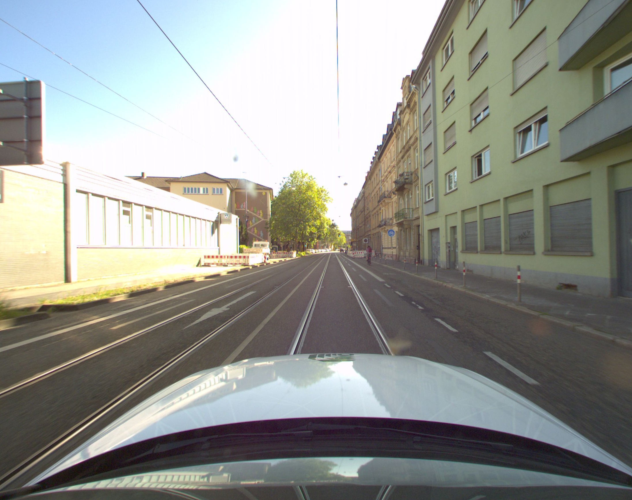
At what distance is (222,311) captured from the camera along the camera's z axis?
7.00 m

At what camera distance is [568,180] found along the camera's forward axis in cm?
869

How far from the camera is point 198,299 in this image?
9013 mm

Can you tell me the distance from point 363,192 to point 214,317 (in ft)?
196

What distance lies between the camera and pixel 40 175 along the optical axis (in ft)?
40.9

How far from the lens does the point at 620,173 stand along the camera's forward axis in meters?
7.05

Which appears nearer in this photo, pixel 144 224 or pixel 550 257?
pixel 550 257

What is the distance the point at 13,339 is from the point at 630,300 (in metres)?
13.5

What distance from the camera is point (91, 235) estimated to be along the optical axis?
49.5 feet

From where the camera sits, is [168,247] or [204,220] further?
[204,220]

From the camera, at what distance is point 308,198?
5286 centimetres

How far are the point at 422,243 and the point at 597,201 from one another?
597 inches

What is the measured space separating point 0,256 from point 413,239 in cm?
2553

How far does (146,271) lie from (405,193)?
23.4 metres

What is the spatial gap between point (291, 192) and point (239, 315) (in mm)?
46363

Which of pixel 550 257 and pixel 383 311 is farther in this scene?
pixel 550 257

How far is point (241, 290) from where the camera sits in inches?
429

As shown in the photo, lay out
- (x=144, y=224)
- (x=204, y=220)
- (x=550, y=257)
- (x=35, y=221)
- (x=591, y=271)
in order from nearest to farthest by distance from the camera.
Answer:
1. (x=591, y=271)
2. (x=550, y=257)
3. (x=35, y=221)
4. (x=144, y=224)
5. (x=204, y=220)

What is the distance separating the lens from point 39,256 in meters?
12.4

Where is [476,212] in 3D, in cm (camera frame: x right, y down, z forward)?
(851, -198, 1430)

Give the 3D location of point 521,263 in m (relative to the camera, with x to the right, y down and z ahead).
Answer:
(8.22, 0.54, 10.78)

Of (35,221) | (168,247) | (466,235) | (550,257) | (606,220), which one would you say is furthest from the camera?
(168,247)

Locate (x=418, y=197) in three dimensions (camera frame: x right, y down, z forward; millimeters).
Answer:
(8938, -4431, 23676)
